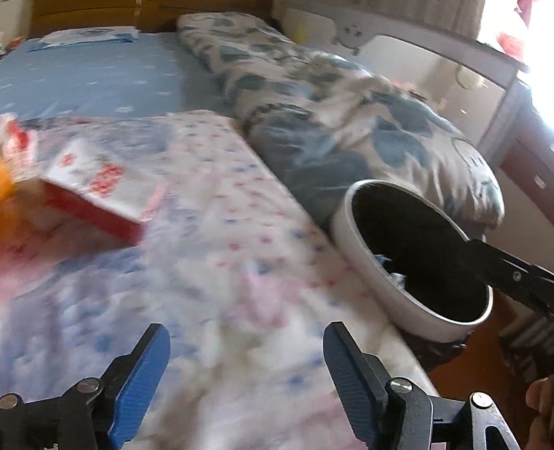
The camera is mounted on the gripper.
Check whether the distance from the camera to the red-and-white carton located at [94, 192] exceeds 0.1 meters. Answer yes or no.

Yes

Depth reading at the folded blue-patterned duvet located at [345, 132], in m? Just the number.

0.424

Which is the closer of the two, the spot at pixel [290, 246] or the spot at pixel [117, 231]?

spot at pixel [117, 231]

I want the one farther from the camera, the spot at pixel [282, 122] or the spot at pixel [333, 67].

spot at pixel [333, 67]

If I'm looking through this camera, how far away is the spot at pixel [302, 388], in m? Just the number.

0.151

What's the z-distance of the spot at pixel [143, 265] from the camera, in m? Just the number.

0.188

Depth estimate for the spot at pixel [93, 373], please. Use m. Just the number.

0.122

